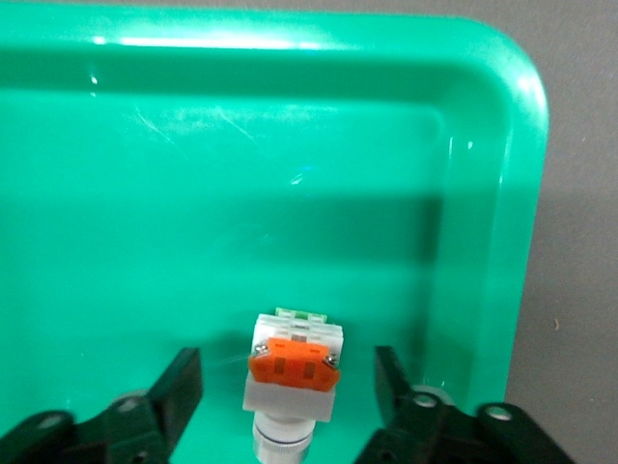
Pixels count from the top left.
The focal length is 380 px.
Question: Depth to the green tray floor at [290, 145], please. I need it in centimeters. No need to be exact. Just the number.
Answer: 16

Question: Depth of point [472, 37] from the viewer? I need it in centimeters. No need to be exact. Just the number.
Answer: 12

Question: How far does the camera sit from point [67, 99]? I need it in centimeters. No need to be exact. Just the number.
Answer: 15

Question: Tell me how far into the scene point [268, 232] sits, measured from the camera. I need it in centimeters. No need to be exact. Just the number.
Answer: 16

